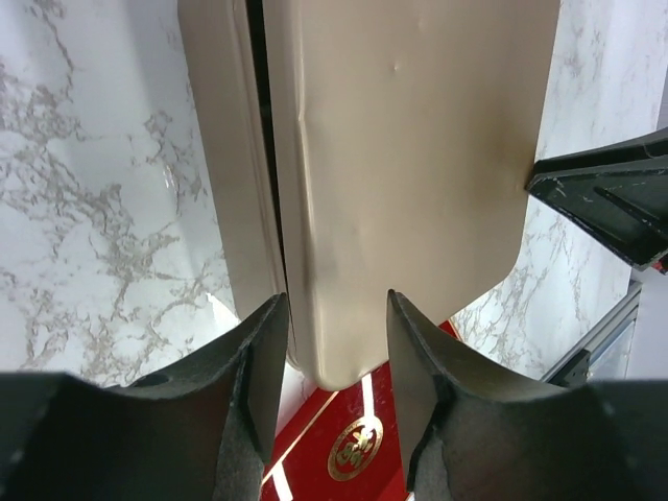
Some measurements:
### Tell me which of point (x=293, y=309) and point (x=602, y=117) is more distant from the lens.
It's point (x=602, y=117).

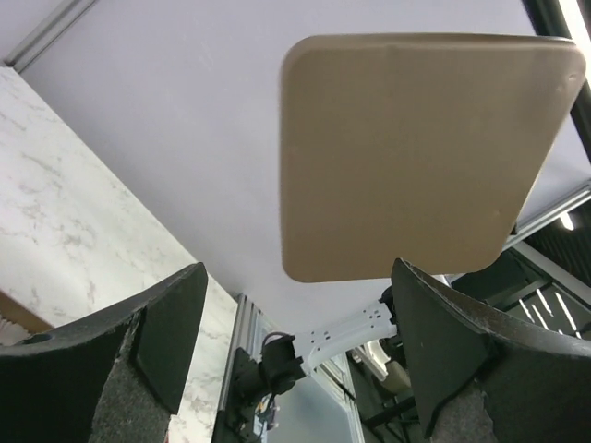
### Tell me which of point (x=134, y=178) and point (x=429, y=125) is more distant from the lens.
It's point (x=134, y=178).

